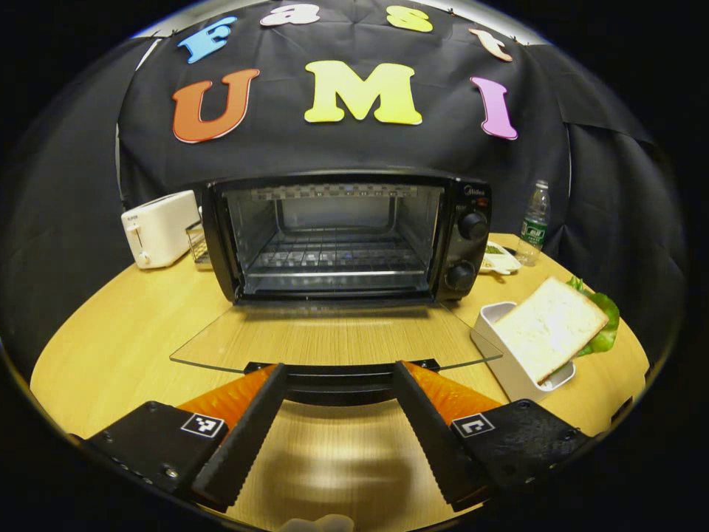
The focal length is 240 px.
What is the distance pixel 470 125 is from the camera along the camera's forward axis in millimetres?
510

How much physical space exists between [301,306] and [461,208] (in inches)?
8.58

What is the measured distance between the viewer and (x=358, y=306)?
278 mm

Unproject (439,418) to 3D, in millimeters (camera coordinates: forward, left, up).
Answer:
(76, -38, -73)

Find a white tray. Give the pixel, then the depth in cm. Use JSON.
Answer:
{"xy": [501, 363], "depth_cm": 17.5}

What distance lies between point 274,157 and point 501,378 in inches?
26.02

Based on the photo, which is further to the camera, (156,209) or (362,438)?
(156,209)

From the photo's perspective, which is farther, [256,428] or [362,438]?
[362,438]

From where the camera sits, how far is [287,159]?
1.734 feet

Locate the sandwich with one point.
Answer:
[549, 325]

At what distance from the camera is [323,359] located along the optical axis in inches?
8.59

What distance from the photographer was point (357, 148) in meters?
0.53

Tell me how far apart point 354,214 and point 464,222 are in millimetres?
238

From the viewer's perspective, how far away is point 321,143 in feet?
1.71

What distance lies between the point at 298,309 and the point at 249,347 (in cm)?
8.8

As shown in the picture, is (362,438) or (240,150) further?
(240,150)

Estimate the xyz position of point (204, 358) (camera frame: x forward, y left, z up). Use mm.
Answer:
(201, 163, -115)

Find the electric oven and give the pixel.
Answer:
[346, 237]

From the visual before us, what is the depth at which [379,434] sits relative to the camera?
14.0 cm

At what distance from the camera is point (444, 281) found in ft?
0.87
